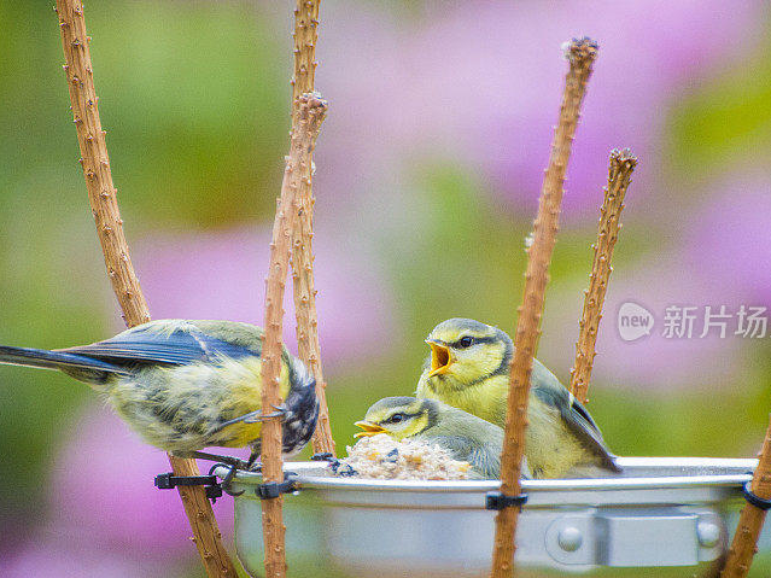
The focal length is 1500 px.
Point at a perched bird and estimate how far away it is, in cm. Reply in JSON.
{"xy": [182, 383], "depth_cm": 47.4}
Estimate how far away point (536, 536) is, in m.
0.405
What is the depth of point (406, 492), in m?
0.406
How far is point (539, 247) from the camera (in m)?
0.391
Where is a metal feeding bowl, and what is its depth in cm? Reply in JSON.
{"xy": [554, 530], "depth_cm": 40.3}
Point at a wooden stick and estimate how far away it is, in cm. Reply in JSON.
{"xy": [601, 268], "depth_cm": 54.6}
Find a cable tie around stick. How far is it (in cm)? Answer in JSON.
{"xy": [190, 482], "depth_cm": 47.1}
